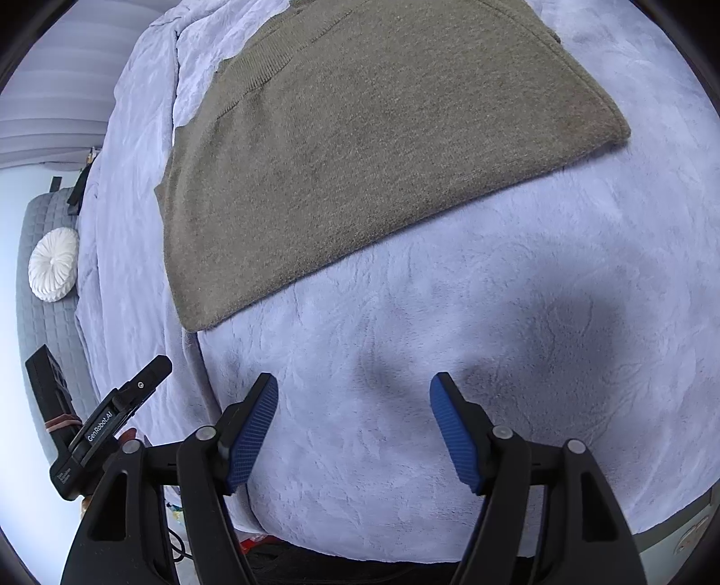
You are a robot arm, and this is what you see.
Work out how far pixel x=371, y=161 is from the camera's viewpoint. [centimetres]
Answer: about 15.3 centimetres
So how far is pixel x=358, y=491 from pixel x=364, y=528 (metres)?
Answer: about 0.039 metres
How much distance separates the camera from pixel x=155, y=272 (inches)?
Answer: about 13.4 inches
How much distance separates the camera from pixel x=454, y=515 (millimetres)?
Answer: about 132 millimetres
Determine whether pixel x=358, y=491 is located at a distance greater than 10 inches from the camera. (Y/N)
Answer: N
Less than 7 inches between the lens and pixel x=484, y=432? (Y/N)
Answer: Y
